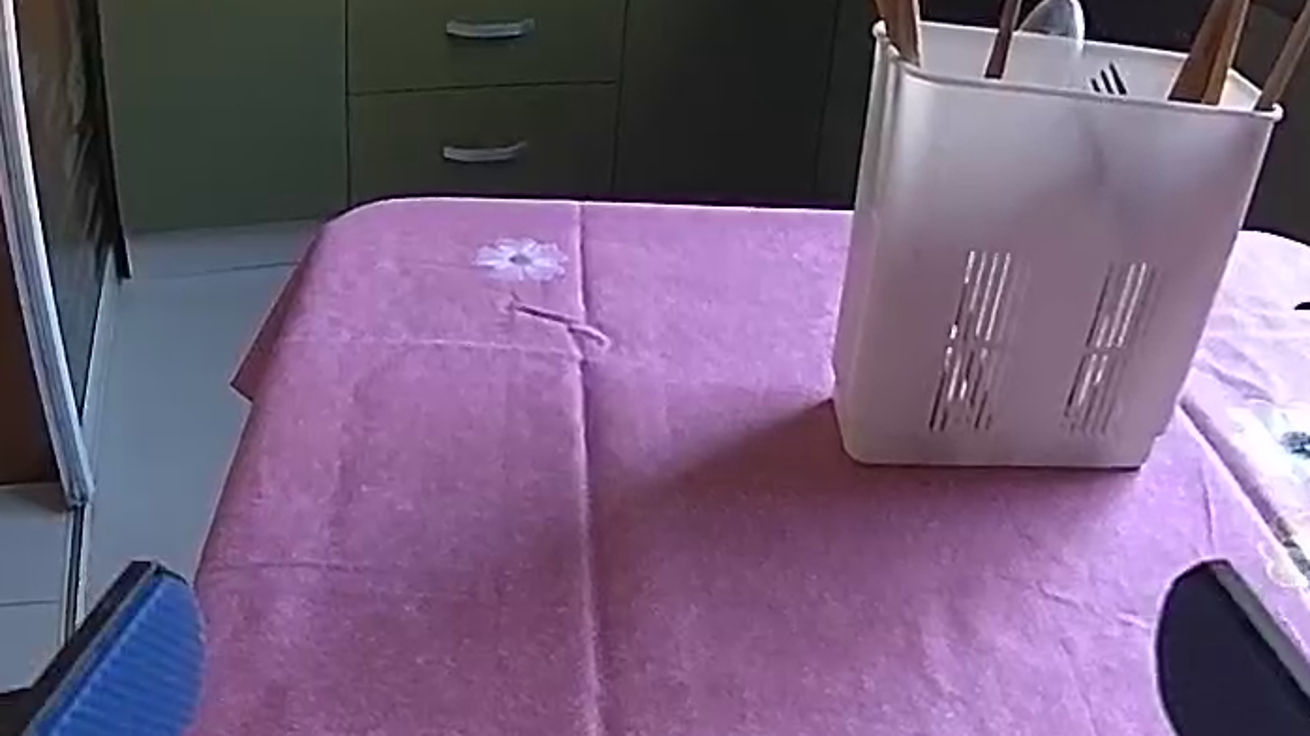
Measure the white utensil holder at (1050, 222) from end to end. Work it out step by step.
True size: about 16.1 cm
Endpoints: (1022, 464), (1082, 46)
Size in pixels = sqrt((1082 - 1022)^2 + (464 - 46)^2) = 422 px
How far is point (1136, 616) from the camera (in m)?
0.363
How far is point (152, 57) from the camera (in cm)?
167.8
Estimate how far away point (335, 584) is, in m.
0.349
